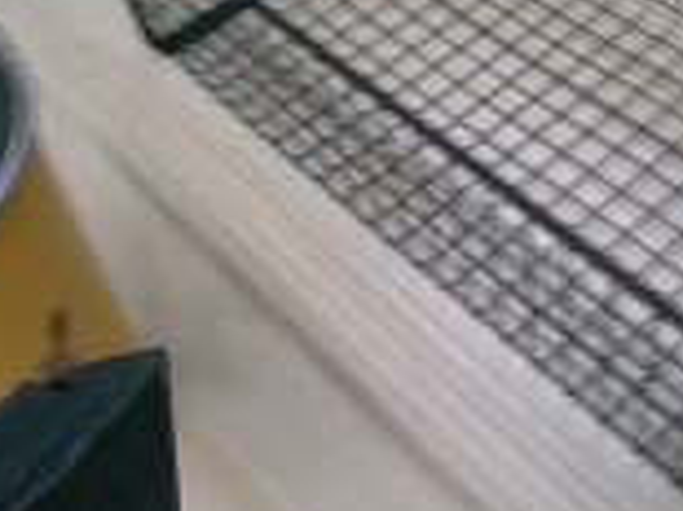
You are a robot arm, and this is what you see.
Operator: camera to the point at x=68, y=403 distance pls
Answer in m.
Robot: 0.083 m
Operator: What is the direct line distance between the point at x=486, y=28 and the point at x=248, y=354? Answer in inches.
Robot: 6.2 in
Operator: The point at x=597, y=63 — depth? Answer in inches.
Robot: 13.5 in
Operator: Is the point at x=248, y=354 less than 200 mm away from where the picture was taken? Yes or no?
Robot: no
